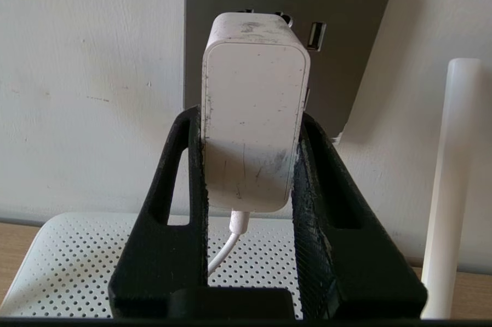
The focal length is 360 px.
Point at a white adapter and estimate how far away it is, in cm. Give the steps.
Pixel: (253, 108)
Opposite edges: (201, 110), (302, 114)
Span in pixels = sqrt((302 - 201)^2 + (114 - 110)^2) = 101 px
Real span: about 3.0 cm
Depth = focal length * real span / span in pixels = 360 * 3.0 / 101 = 10.7 cm
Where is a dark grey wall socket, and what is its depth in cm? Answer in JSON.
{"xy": [344, 59], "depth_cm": 17.6}
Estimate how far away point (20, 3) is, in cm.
18.7
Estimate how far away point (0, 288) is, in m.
0.243
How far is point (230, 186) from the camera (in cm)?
11.8
